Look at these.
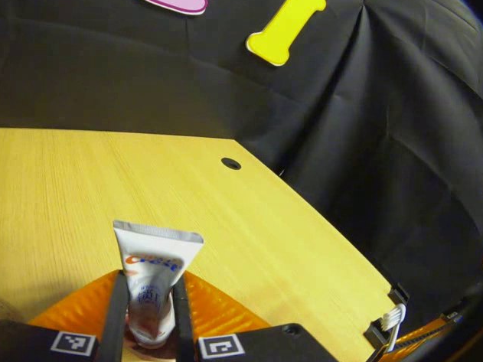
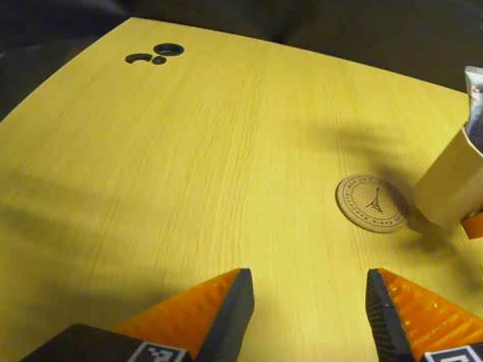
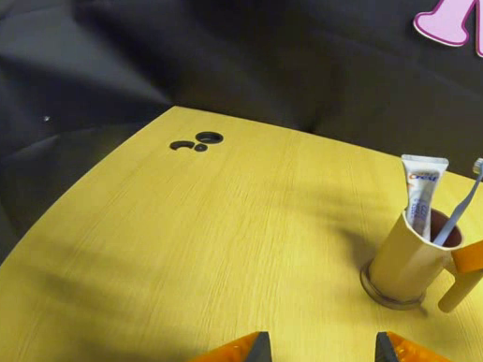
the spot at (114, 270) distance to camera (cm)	30
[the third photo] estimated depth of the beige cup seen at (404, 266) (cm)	27
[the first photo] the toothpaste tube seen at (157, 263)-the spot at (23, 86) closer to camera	toothpaste tube seen at (157, 263)
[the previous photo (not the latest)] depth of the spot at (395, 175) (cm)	39
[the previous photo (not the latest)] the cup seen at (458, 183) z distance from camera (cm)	25
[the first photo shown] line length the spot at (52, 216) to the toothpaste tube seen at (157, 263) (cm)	23
